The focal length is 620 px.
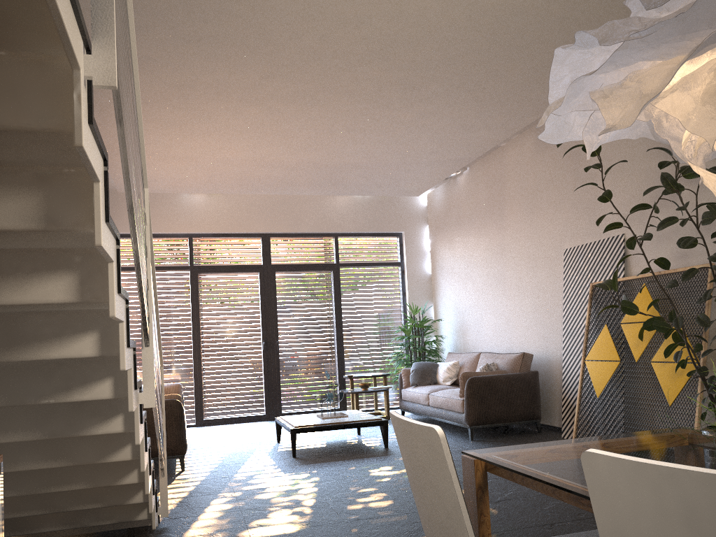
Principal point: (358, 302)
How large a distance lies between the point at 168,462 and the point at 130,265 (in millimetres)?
3857

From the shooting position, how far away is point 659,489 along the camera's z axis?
101cm

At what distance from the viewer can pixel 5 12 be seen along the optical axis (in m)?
1.20

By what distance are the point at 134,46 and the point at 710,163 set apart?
446 centimetres

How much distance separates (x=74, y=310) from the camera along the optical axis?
2.17 metres

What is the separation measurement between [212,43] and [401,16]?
1422 millimetres

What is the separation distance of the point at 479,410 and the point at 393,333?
368 centimetres

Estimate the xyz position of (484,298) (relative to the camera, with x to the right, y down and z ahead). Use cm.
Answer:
(175, -6, 856)

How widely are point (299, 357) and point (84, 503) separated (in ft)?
20.9

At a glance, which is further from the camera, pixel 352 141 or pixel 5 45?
pixel 352 141

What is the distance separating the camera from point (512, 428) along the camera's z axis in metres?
7.38

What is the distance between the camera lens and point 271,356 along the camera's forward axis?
31.5 feet

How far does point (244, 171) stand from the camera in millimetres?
8049

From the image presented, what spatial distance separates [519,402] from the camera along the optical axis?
685cm

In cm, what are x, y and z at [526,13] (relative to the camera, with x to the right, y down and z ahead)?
(121, -208, 445)

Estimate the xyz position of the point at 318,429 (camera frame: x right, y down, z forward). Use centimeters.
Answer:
(-41, 131, 636)

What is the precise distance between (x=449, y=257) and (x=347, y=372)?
2.45m

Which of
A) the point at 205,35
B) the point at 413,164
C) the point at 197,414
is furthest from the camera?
the point at 197,414

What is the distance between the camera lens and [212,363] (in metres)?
9.43

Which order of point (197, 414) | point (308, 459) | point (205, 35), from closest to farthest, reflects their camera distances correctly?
point (205, 35) < point (308, 459) < point (197, 414)

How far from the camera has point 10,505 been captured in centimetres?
337

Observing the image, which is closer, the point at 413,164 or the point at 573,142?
the point at 573,142
